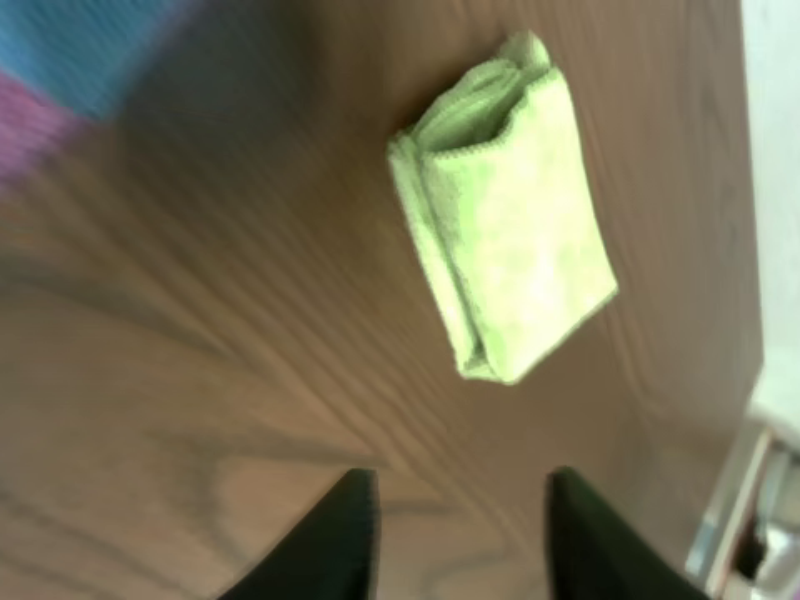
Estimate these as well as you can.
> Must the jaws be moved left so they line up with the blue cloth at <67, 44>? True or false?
true
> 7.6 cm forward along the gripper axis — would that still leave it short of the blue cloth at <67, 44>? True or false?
false
